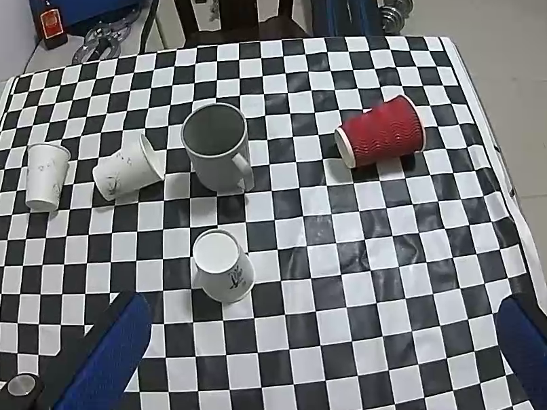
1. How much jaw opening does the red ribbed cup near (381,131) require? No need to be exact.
Approximately 7 cm.
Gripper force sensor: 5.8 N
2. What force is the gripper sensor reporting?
5.8 N
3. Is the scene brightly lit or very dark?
Brightly lit
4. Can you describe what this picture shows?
Several paper cups and a mug are spread out on a table with a black and white checkered cover, with parts of a blue gripper at the edges.
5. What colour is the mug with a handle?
The mug with a handle is grey.
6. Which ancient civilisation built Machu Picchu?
Machu Picchu was built by the Inca.
